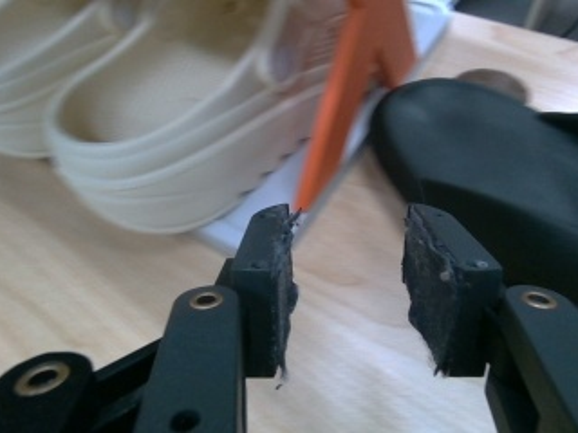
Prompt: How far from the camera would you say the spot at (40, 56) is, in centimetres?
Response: 20.2 centimeters.

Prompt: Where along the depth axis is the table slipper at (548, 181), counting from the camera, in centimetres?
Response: 17.0 centimeters.

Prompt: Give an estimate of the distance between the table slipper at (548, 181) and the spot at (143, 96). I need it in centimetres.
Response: 20.0 centimeters.

